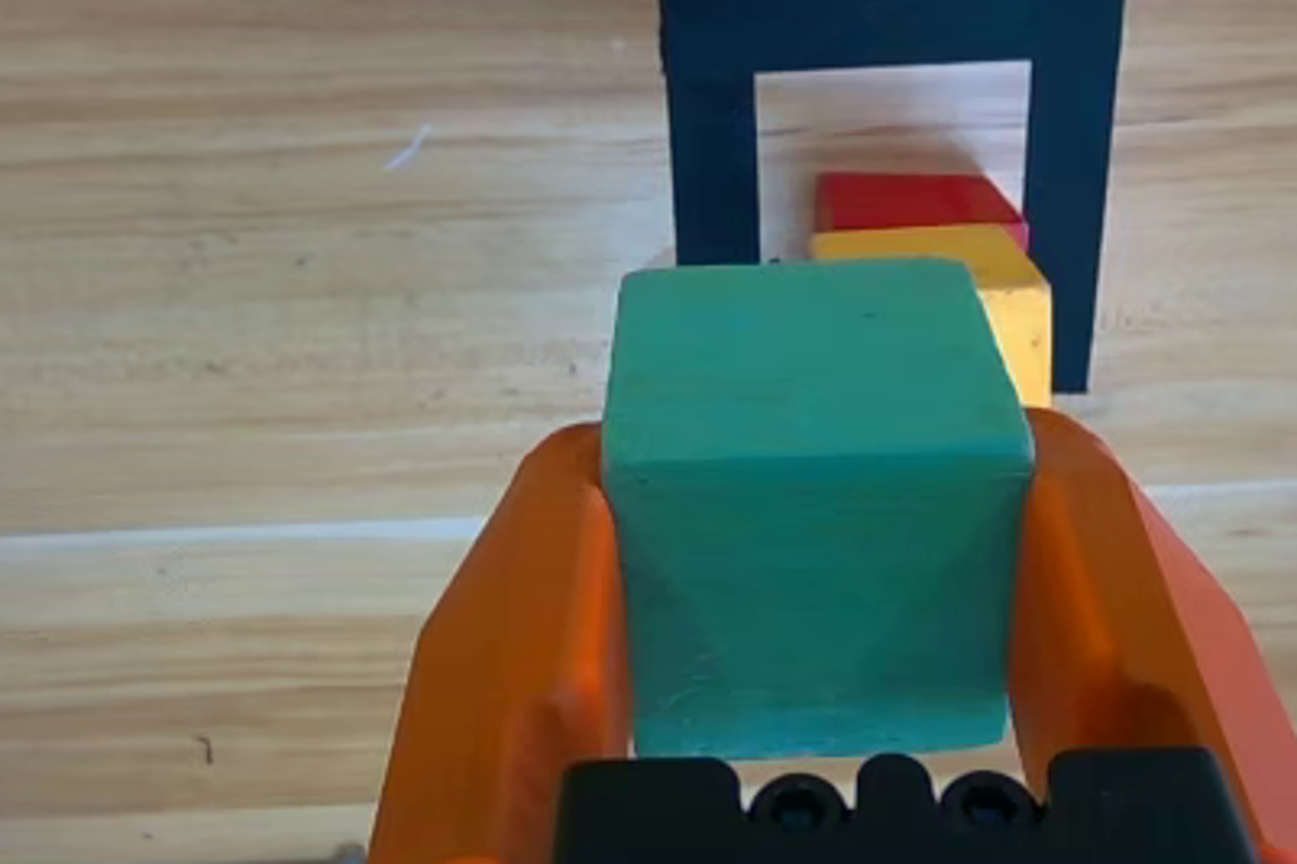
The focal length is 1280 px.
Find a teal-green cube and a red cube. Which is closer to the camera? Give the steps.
Teal-green cube: pixel (813, 422), depth ≈ 12.4 cm
Red cube: pixel (855, 202), depth ≈ 27.7 cm
Compare the depths: 12.4 < 27.7
Closer: teal-green cube
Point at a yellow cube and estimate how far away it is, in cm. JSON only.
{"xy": [1013, 292], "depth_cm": 22.2}
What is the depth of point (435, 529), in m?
0.328
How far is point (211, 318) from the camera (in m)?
0.303
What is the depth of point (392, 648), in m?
0.342
